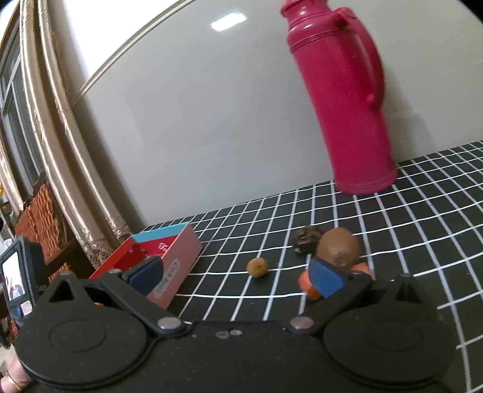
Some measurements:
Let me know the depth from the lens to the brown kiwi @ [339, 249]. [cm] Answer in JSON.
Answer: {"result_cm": 20.9}
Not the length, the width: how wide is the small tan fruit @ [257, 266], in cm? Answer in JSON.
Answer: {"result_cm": 2.9}
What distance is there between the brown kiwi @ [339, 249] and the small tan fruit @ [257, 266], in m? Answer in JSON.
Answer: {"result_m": 0.109}
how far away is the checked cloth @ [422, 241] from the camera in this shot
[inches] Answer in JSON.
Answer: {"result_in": 7.8}
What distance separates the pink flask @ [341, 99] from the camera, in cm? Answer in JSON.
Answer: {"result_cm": 29.8}
